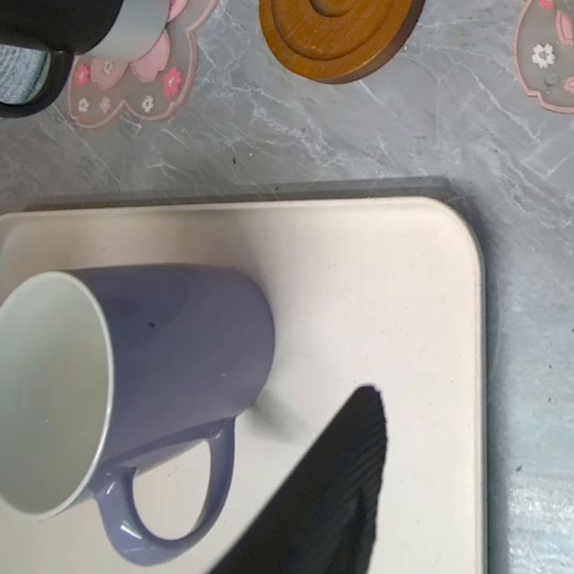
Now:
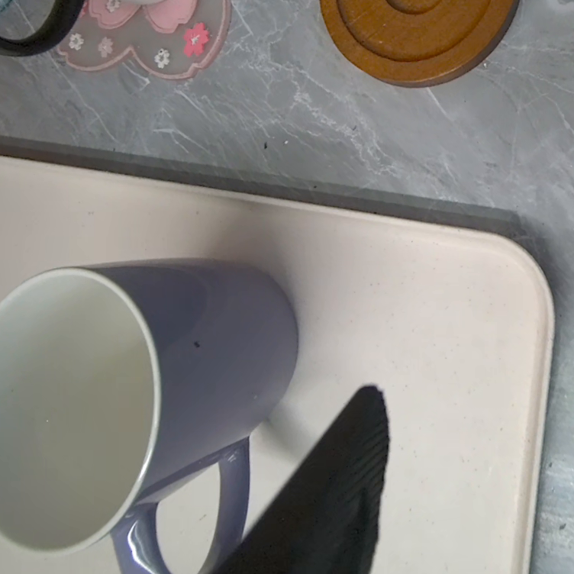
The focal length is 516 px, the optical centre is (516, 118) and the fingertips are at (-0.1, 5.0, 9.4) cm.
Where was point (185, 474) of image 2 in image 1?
[165, 444]
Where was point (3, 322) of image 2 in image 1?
[4, 327]
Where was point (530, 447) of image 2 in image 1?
[478, 394]
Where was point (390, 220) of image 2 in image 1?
[335, 203]
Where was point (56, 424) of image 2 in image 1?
[64, 418]
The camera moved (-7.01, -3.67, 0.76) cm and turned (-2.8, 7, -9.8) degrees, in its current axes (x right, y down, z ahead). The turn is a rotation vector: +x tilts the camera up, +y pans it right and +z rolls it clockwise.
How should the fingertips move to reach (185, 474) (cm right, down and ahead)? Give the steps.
In image 1: (165, 444)
Lens distortion: small
Without the rotation = (165, 444) rotated by (2.8, -7, 9.8) degrees = (21, 367)
Shift in x = 21 − 185 = -164 px
Pixels from centre = 21 − 516 = -495 px
Depth = (focal length × move right − pixels from centre × move ahead) ÷ shift = (516 × (-7.01) − (-495) × 0.76) ÷ (-164) = (-3617.16 − (-376.2)) ÷ (-164) = -3240.96 ÷ (-164) = 19.8 cm
Right of the camera ≈ -12.7 cm
Down from the camera ≈ 12.9 cm
From the fingertips = (right, down, depth) − fingertips = (-12.7, 12.9, 19.8) − (-0.1, 5.0, 9.4) = (-12.6, 7.9, 10.4) cm
Between the fingers? no
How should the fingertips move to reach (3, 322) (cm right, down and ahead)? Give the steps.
In image 1: (4, 327)
Lens distortion: small
Without the rotation = (4, 327) rotated by (2.8, -7, 9.8) degrees = (-161, 220)
Shift in x = -161 − 3 = -164 px
Pixels from centre = -161 − 516 = -677 px
Depth = (focal length × move right − pixels from centre × move ahead) ÷ shift = (516 × (-7.01) − (-677) × 0.76) ÷ (-164) = (-3617.16 − (-514.52)) ÷ (-164) = -3102.64 ÷ (-164) = 18.9 cm
Right of the camera ≈ -18.9 cm
Down from the camera ≈ 7.0 cm
From the fingertips = (right, down, depth) − fingertips = (-18.9, 7.0, 18.9) − (-0.1, 5.0, 9.4) = (-18.8, 2.0, 9.5) cm
Between the fingers? no
